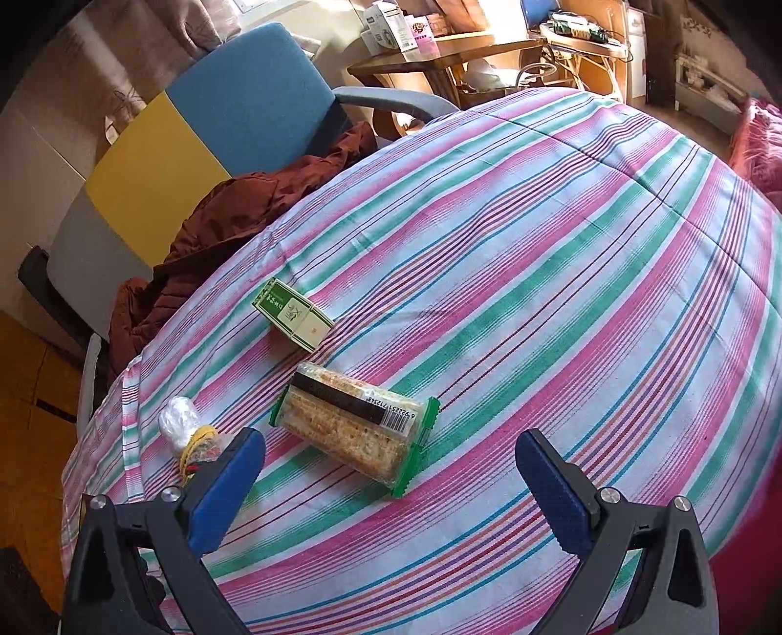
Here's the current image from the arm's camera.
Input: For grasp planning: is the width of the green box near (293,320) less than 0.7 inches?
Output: no
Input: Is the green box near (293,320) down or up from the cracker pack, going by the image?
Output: up
